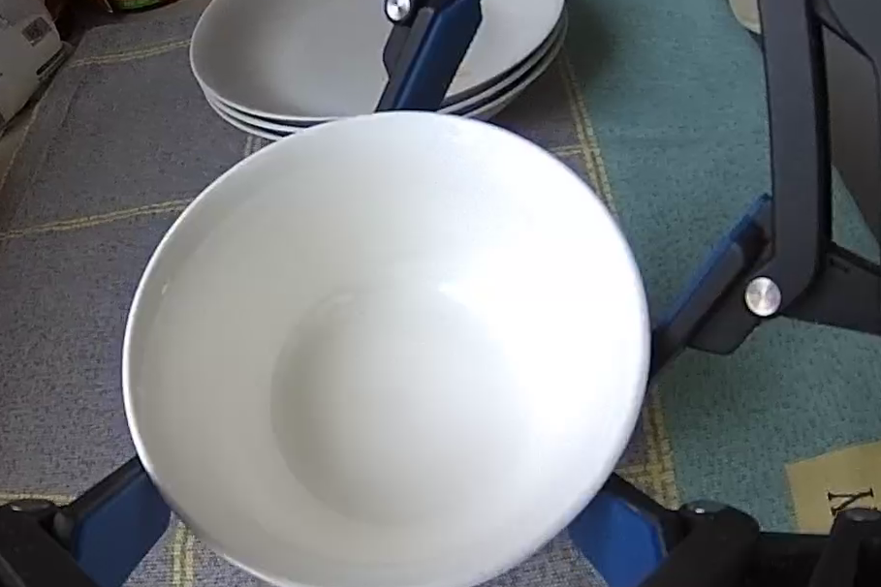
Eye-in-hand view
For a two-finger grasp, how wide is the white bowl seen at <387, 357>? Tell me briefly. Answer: Width-wise, the white bowl seen at <387, 357> comes in at 4.2 inches.
